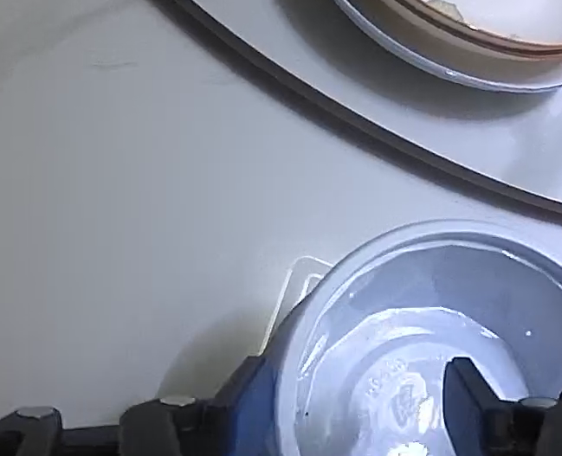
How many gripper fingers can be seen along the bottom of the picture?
Two gripper fingers are visible.
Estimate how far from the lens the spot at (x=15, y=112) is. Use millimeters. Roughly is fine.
309 mm
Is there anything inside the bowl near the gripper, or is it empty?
It looks empty.
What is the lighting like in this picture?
Rather dim and cool, with bright glints and soft shadows.
